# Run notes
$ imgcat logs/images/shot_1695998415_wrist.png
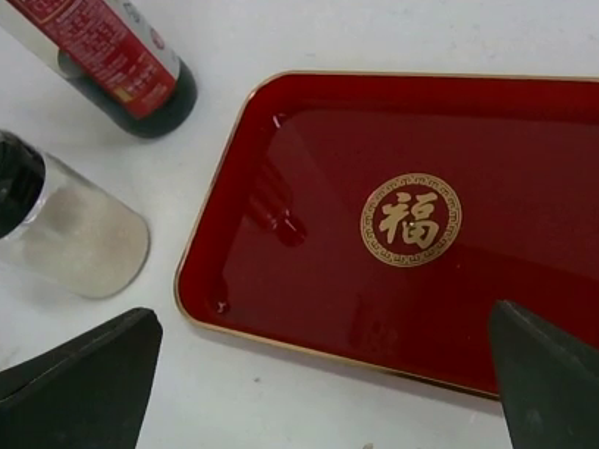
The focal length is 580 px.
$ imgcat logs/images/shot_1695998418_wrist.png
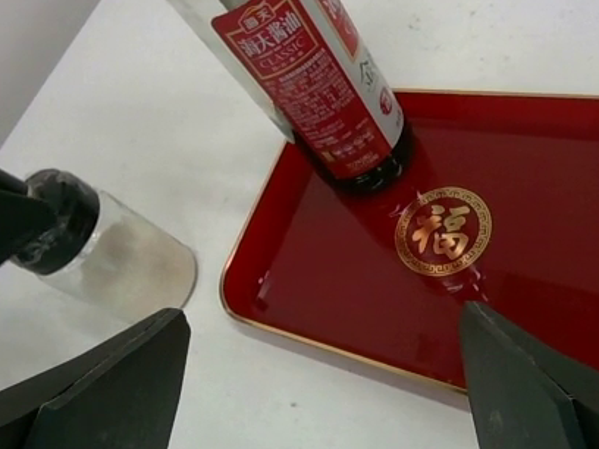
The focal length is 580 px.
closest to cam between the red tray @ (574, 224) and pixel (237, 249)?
the red tray @ (574, 224)
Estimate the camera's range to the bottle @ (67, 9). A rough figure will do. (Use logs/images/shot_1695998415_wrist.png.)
324 mm
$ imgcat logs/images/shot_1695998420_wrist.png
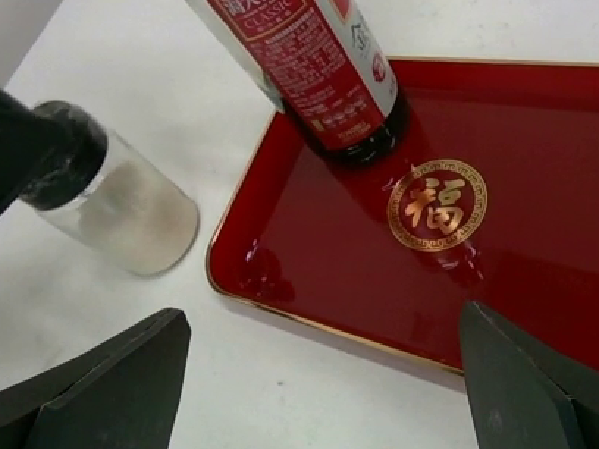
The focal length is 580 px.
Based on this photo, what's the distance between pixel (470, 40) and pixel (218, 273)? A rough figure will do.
207 mm
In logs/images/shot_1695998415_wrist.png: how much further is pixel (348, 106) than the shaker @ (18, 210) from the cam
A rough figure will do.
61 mm
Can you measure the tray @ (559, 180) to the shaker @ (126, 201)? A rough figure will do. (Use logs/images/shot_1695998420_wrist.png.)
238 mm
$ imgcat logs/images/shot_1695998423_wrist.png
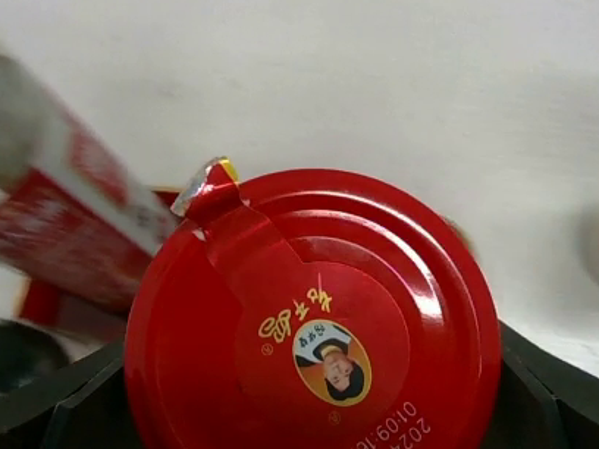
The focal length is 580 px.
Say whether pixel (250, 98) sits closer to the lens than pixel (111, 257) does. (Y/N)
N
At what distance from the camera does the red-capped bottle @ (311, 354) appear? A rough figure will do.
94 mm
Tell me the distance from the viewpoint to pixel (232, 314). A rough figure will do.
97 mm
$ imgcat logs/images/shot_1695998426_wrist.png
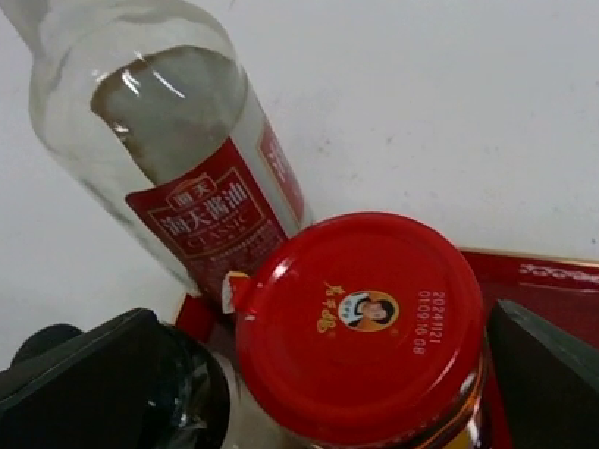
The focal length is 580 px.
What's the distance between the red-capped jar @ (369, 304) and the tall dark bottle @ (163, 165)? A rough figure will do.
71 mm
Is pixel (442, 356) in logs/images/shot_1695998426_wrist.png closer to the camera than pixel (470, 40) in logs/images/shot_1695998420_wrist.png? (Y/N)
Y
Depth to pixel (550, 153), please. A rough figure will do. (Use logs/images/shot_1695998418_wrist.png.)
306 mm
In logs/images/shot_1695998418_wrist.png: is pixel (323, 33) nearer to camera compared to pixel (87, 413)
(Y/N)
N
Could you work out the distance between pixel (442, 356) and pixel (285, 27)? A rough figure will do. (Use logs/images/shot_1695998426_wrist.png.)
368 mm
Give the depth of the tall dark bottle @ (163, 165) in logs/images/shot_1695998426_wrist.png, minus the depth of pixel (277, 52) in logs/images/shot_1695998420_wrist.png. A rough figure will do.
-89 mm
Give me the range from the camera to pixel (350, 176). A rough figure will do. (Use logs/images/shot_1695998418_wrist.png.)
332 mm
